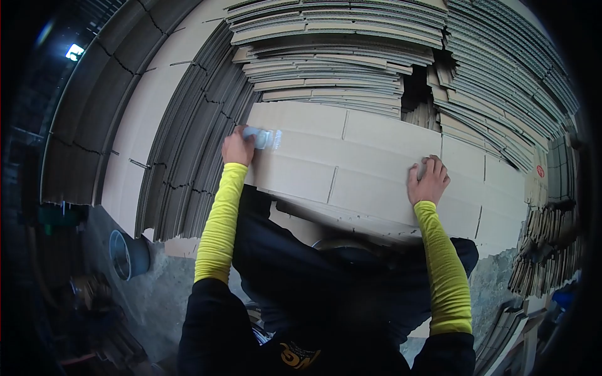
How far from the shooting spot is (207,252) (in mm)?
356

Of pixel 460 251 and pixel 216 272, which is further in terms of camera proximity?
pixel 460 251

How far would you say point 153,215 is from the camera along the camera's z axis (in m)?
0.42

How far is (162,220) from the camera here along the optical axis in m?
0.47

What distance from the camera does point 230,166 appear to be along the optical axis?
0.44 m

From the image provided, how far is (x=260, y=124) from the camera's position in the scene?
566 mm

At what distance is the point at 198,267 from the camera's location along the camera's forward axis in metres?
0.35

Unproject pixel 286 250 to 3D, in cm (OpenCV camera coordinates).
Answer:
(-2.6, 14.3, 45.4)

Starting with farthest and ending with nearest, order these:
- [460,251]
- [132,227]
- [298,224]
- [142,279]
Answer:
1. [142,279]
2. [298,224]
3. [460,251]
4. [132,227]

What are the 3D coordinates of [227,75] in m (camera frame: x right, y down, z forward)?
(-0.240, -0.397, 0.543)

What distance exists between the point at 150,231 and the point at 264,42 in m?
0.62

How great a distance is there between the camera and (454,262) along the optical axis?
0.24 meters

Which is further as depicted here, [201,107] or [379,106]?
[379,106]

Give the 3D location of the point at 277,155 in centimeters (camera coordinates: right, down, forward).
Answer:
(-5.6, -10.1, 53.1)

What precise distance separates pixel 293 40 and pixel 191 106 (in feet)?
1.07

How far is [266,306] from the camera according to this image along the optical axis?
0.45 meters

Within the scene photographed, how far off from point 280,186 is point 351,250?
28.6 centimetres

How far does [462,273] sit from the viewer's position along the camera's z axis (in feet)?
0.71

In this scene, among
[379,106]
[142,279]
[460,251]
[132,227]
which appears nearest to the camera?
[132,227]

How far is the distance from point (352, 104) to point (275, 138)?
29.0cm

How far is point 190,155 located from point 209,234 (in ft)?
0.98

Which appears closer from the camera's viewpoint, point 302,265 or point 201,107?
point 302,265

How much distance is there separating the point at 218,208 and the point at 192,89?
341 mm
